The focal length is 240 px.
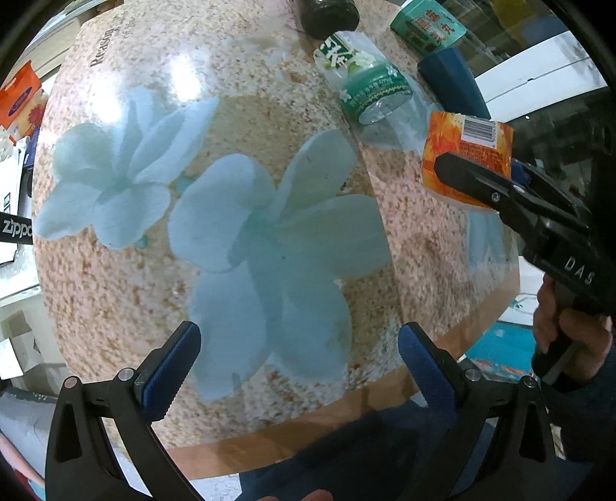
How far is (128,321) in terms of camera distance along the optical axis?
0.461ft

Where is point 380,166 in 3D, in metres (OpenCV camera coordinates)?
(0.074, -0.086, 0.207)

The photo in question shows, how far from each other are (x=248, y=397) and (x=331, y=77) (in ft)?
0.931

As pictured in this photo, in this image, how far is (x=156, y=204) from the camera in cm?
14.9

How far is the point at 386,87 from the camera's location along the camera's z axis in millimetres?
143

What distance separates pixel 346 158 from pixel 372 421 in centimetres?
27.0

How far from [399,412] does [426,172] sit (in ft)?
0.809

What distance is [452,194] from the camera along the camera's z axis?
116 mm

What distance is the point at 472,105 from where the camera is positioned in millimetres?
206

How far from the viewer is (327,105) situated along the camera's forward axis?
192 mm

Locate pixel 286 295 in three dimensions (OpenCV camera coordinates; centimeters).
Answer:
(-1.3, 3.0, 17.9)

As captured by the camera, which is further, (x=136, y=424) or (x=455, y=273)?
(x=455, y=273)

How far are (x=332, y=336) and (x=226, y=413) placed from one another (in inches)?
4.55

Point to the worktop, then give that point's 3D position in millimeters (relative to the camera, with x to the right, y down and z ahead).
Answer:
[239,127], at (-52, -105, 168)

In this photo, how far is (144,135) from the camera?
0.144m

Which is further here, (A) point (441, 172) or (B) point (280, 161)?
(B) point (280, 161)

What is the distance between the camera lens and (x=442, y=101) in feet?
0.788

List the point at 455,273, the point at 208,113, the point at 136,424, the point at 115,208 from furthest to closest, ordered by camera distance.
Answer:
1. the point at 455,273
2. the point at 208,113
3. the point at 115,208
4. the point at 136,424
